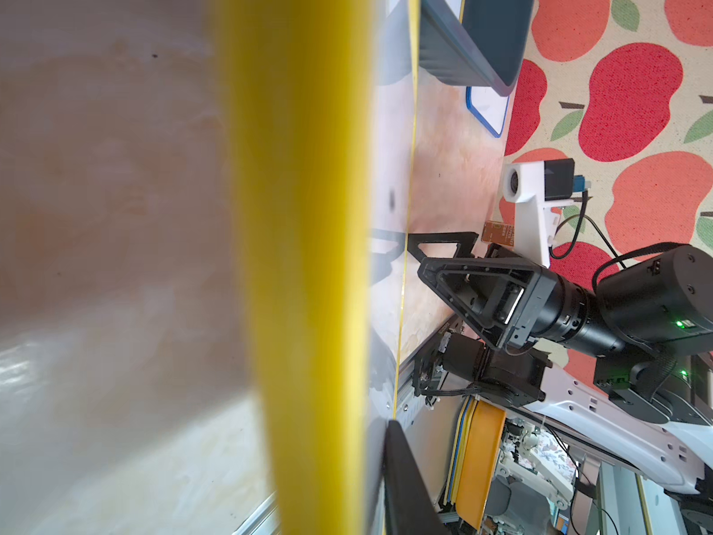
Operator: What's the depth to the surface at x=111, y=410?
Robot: It's 13.1 cm away.
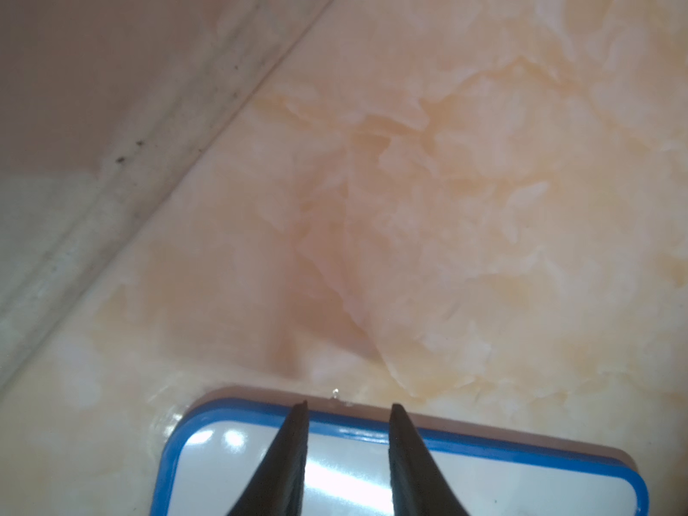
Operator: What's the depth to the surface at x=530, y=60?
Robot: It's 10.5 cm away.
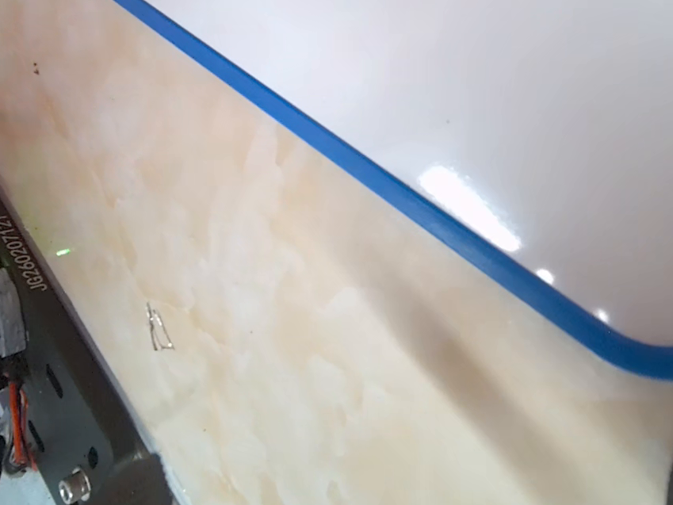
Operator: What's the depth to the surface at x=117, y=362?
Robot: It's 22.1 cm away.
